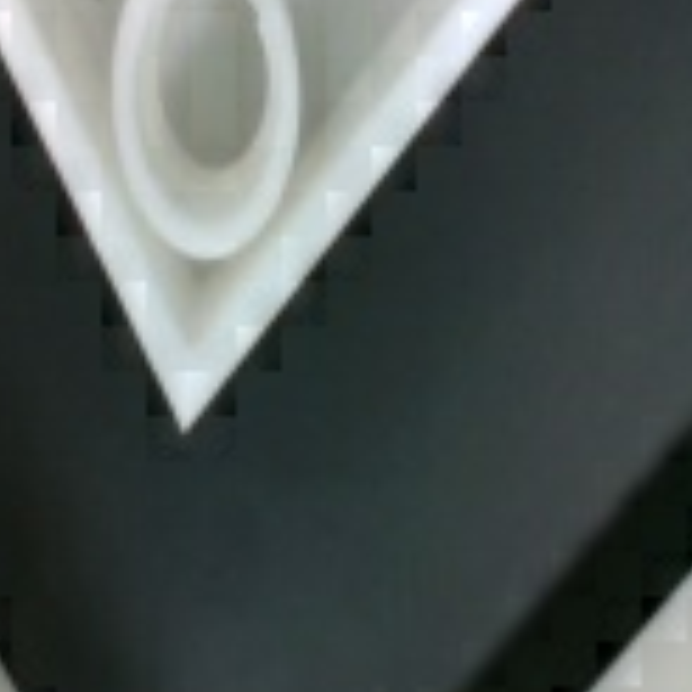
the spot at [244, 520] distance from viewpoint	0.20 meters
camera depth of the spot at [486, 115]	0.19 meters
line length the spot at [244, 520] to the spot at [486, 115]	0.07 meters
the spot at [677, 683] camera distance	0.20 meters
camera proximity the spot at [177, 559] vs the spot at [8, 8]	the spot at [8, 8]
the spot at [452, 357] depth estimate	0.20 meters
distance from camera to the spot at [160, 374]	0.17 meters
